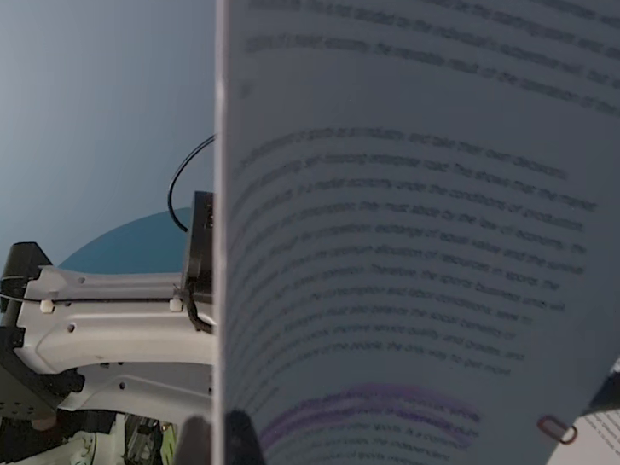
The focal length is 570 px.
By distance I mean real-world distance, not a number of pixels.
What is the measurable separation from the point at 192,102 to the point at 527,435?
2.256 feet

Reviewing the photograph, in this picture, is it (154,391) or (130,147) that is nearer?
(154,391)

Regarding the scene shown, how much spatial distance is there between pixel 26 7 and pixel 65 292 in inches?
16.95

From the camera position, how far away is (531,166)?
0.124m

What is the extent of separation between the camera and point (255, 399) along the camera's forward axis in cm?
10.8

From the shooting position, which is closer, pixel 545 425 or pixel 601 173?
pixel 601 173

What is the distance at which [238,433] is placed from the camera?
0.091 m

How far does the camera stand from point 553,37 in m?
0.111

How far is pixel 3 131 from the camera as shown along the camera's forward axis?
0.714m

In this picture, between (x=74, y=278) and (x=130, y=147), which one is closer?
(x=74, y=278)

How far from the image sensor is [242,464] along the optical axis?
3.38 inches

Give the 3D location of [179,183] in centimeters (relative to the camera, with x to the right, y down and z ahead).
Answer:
(-19.4, -7.0, 82.7)

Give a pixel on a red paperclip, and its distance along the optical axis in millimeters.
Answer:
(555,429), 164 millimeters

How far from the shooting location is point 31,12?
659 millimetres

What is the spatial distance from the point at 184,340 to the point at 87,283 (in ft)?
0.280

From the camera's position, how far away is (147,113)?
0.764 metres

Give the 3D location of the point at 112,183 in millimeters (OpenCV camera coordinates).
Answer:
(-286, -66, 793)

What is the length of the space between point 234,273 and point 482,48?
5.8cm
